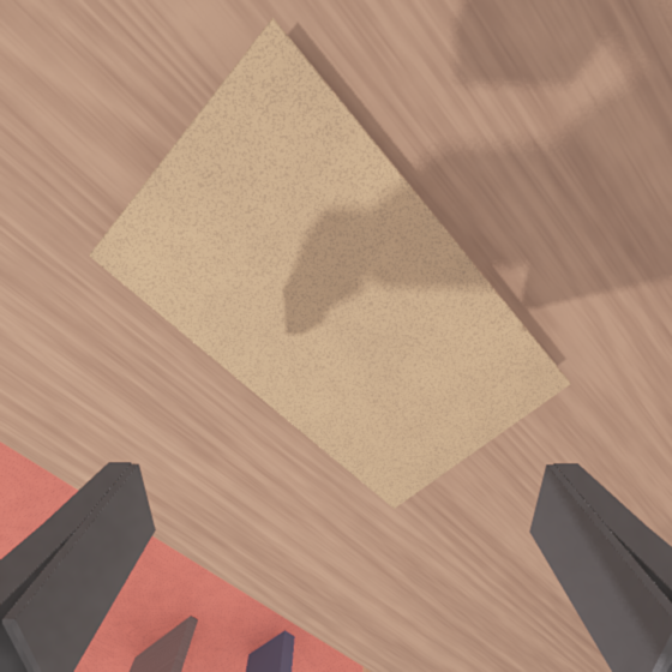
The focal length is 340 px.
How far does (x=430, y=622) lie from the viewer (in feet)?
1.06

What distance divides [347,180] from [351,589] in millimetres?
333

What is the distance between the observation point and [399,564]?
0.29 metres

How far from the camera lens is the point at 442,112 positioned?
178 millimetres

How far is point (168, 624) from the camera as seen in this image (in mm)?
1332

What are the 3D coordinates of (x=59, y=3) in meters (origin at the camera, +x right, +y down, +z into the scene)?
(-0.130, -0.157, 0.161)

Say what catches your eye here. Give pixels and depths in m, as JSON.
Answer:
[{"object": "box", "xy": [325, 280], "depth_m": 0.179}]

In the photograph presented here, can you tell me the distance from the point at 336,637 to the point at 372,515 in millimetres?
159

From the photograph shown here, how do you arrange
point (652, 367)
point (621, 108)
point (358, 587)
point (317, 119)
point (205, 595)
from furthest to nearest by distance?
point (205, 595)
point (358, 587)
point (652, 367)
point (621, 108)
point (317, 119)

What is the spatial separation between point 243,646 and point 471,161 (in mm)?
1860

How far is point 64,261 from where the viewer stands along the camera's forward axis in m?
0.20

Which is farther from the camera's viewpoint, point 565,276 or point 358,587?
point 358,587

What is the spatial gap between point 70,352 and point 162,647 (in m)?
1.66

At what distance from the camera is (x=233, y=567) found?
0.29 metres

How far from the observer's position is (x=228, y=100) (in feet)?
0.49

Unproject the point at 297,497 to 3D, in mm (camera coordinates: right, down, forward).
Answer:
(-31, 126, 268)

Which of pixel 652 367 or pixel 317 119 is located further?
pixel 652 367

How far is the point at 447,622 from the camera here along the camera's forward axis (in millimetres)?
323
